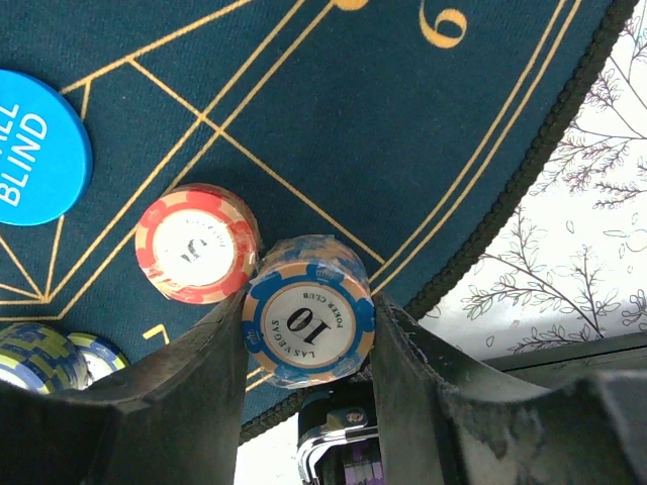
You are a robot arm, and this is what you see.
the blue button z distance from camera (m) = 0.139
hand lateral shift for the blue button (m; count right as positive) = -0.096
